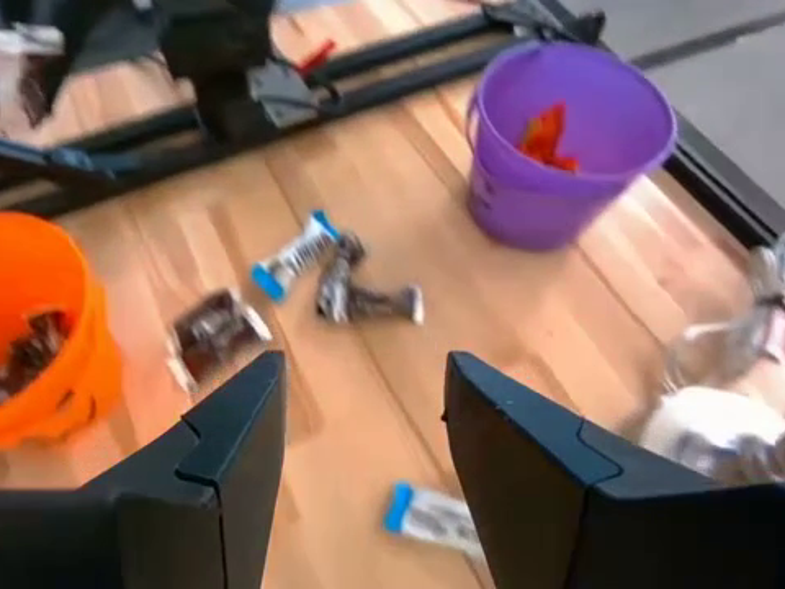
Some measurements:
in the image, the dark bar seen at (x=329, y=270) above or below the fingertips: above
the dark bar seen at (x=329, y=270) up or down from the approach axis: down
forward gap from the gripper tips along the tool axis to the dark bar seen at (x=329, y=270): 32.2 cm
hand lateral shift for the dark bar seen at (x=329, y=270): left 1.0 cm
